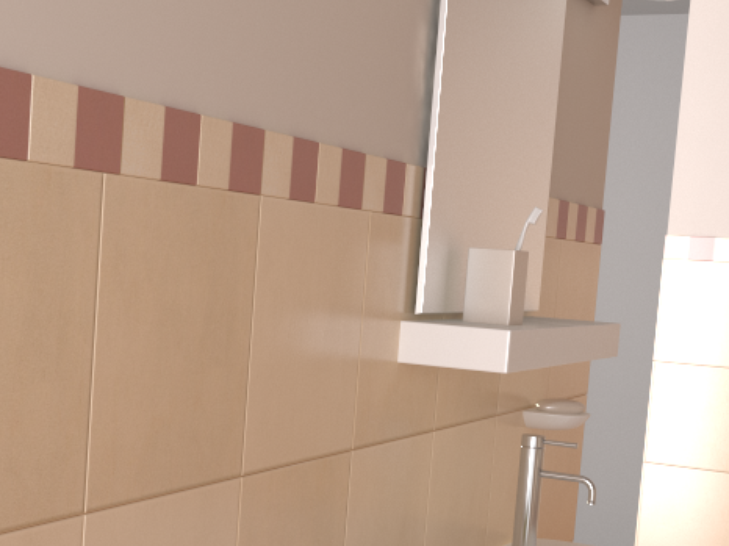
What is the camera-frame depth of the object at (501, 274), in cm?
173.2
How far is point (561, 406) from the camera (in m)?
2.150
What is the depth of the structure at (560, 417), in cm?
216.2
